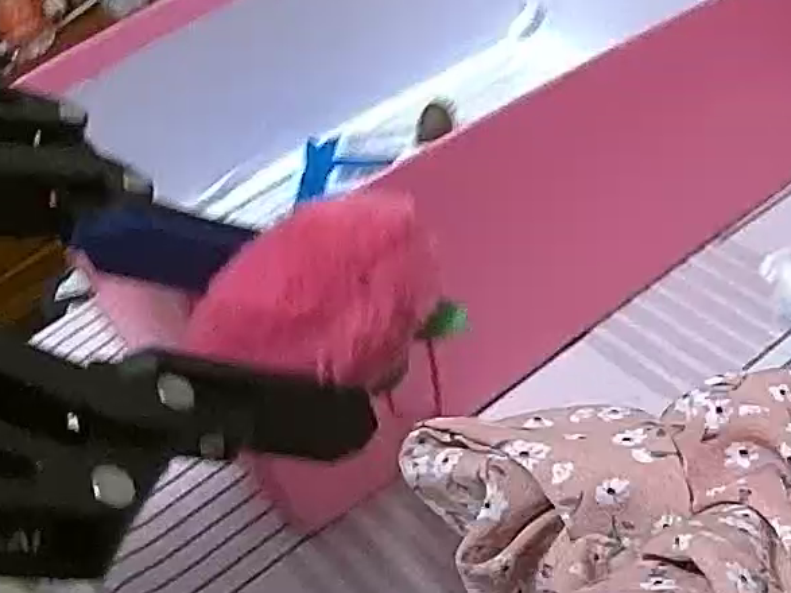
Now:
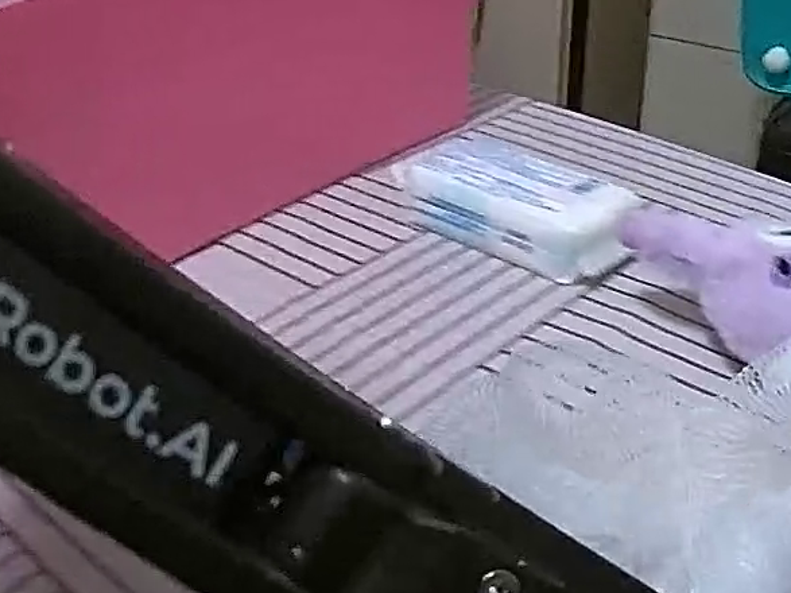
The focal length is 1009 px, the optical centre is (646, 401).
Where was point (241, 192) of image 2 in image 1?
[606, 271]
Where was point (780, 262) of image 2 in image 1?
out of view
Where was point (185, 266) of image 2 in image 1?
[555, 368]
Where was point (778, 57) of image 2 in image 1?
out of view
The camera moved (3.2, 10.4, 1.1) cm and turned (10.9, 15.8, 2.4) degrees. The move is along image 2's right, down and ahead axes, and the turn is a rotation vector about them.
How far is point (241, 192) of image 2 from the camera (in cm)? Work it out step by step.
Match in image 1: (606, 271)
Lens distortion: too large to triangulate
Depth ≈ 33.5 cm
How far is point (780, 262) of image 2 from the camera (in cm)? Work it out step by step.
Match in image 1: out of view, so can't triangulate
Depth ≈ 28.5 cm
